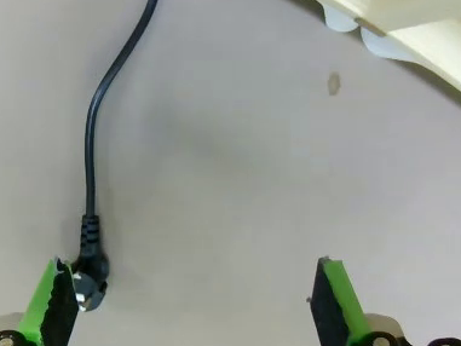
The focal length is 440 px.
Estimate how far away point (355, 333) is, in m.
0.094
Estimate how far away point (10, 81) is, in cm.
31.7
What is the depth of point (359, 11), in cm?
23.6
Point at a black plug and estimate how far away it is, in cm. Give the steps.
Pixel: (92, 265)
Edge pixels: (73, 263), (108, 263)
Span in pixels = 108 − 73 = 35 px
Actual span ≈ 2.7 cm
Depth = focal length × actual span / span in pixels = 440 × 2.7 / 35 = 33.9 cm
